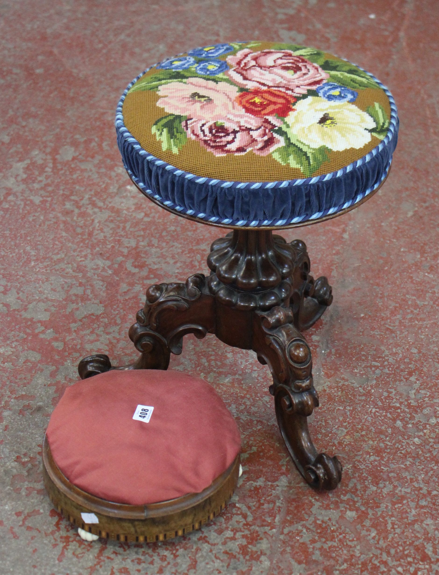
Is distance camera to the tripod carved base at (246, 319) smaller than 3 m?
Yes.

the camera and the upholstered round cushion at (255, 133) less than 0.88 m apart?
No.

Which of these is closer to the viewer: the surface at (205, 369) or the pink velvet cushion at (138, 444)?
The pink velvet cushion at (138, 444).

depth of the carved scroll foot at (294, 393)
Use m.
1.51 m.

